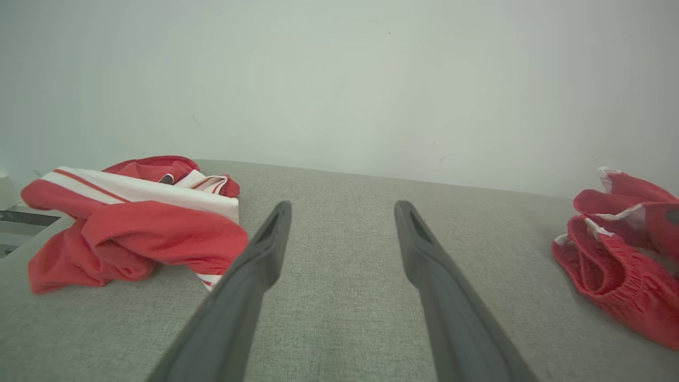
Tell me how far into the scene point x=148, y=14 sits, measured from the camera.
1) 483 millimetres
2) 954 millimetres
3) 124 millimetres
4) 244 millimetres
1)
When you look at this photo, can you tell me which of the two, point x=321, y=319 or point x=598, y=135, is positioned farther away from the camera that took it?
1) point x=598, y=135
2) point x=321, y=319
1)
At what distance from the camera does point x=547, y=319 appear?
1) 228 millimetres
2) 139 millimetres
3) 85 millimetres
4) 374 millimetres
1)
Tell me how far into the scene point x=168, y=261 sits, measured from the camera.
1) 427 millimetres
2) 198 millimetres
2)
Which is nearer in depth, point x=622, y=233 or point x=60, y=131?
1) point x=60, y=131
2) point x=622, y=233
2)
